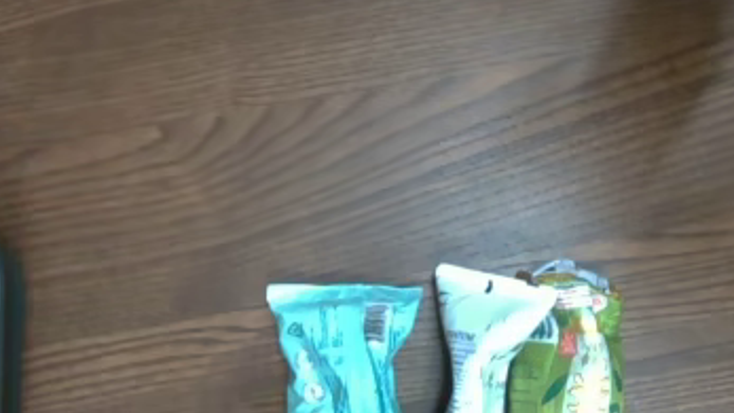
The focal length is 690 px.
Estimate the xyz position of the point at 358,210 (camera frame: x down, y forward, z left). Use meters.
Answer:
(0.003, 0.425, 0.004)

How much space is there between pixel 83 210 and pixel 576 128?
309mm

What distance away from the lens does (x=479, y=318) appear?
357 mm

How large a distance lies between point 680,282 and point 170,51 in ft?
1.148

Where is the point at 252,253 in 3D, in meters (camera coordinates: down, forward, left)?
(0.028, 0.426, 0.068)

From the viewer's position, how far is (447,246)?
415 mm

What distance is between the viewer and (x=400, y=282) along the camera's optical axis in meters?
0.413

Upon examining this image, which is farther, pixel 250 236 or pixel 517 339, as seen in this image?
pixel 250 236

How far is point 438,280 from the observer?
15.45 inches

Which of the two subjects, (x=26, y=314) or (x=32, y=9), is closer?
(x=26, y=314)

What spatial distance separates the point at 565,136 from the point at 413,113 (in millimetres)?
97

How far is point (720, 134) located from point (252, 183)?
0.964 ft

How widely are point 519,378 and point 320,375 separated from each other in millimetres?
110

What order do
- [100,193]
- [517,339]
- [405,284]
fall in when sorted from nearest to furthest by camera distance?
[517,339] < [405,284] < [100,193]

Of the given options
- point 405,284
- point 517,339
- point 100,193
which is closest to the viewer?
point 517,339

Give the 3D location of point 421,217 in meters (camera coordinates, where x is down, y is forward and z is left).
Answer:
(0.007, 0.420, -0.035)

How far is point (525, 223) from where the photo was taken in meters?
0.413

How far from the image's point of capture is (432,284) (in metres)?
0.412

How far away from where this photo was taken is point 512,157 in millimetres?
421

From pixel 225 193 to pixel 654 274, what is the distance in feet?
0.875

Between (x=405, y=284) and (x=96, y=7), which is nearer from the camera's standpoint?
(x=405, y=284)

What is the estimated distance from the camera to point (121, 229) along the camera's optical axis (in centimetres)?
43.7

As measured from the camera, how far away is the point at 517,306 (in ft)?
1.148
